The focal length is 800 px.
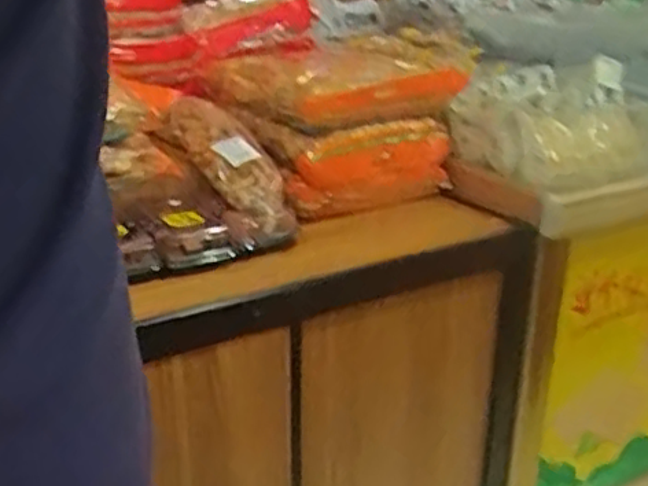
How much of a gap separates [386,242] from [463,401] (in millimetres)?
314

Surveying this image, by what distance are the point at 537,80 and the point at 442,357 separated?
22.91 inches

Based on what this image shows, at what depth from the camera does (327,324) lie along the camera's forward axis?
3.683 ft

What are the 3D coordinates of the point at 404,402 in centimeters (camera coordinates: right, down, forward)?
(13.5, 26.8, 133.7)

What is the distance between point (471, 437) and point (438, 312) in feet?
0.999

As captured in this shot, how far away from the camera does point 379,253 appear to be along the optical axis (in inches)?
50.86

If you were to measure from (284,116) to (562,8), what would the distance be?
102.2cm

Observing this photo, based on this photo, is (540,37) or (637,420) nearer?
(637,420)

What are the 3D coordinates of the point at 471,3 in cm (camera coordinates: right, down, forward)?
(33.6, -54.5, 185.0)

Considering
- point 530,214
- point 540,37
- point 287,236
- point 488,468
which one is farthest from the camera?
point 540,37

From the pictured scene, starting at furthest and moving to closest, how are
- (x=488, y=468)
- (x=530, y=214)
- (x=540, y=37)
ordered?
(x=540, y=37), (x=488, y=468), (x=530, y=214)

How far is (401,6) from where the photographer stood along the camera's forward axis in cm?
191.7

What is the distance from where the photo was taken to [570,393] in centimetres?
148.1

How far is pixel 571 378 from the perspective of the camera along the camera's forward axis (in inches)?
57.43

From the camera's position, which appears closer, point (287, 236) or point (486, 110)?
point (287, 236)

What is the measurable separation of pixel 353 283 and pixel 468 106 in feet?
1.188

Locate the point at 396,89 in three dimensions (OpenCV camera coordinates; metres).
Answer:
(0.115, -0.242, 1.284)

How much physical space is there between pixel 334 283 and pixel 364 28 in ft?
2.190

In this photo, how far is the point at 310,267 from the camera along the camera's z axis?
1309 millimetres

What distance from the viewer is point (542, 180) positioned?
1.358 m

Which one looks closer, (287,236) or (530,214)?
(287,236)

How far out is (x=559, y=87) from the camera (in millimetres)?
1461

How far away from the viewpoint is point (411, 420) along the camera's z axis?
1353 mm
